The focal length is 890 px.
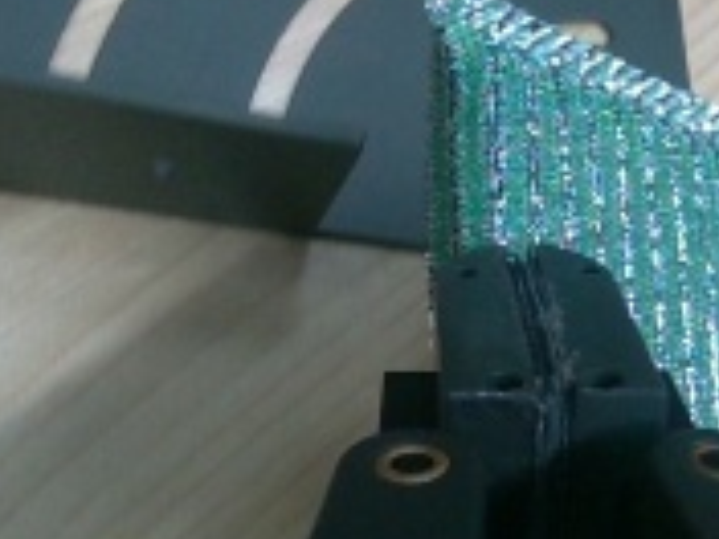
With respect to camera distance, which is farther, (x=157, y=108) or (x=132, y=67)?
(x=132, y=67)

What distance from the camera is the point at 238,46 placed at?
0.661 feet

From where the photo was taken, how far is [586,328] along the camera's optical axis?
90mm

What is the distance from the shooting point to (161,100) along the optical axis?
14.6cm

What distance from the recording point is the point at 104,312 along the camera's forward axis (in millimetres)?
172

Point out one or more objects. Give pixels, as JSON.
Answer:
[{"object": "pouch", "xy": [672, 251]}]

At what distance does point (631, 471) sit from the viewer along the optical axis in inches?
3.03

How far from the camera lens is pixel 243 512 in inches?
6.51

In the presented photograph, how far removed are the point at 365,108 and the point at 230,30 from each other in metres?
0.034

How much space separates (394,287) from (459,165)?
0.062 meters

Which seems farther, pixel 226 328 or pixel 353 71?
pixel 353 71

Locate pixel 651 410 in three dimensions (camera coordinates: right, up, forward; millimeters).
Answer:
(26, -13, 78)

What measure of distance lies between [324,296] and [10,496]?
0.227 ft

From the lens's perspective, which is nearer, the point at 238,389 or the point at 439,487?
the point at 439,487

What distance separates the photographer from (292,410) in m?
0.175

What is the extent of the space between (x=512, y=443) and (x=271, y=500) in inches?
3.83

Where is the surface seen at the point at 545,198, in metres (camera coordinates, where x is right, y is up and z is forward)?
(0.029, 0.011, 0.137)

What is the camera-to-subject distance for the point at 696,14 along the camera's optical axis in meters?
0.248
